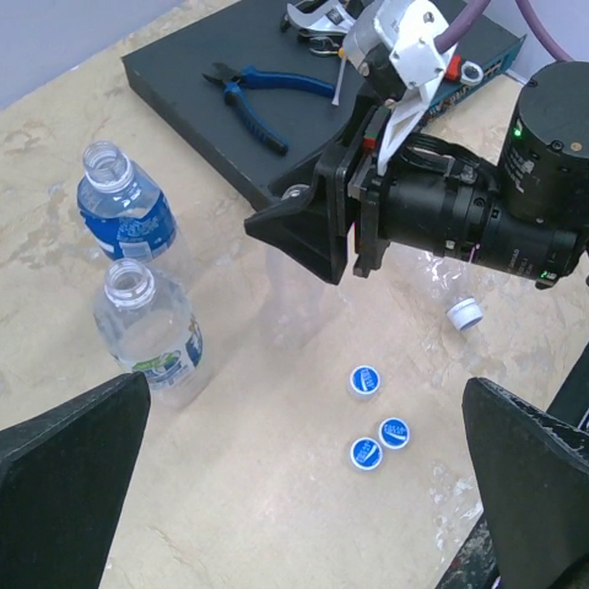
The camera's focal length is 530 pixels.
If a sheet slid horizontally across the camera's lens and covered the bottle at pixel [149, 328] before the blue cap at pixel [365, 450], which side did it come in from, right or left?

left

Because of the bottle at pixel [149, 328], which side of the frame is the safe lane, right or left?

right

